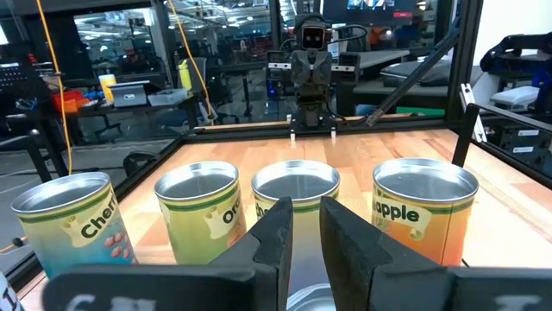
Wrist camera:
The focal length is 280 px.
Prompt: From the tips of the fingers, how far forward along the approach axis is the cylindrical tin seen at (426, 188)?
Response: 9.4 cm

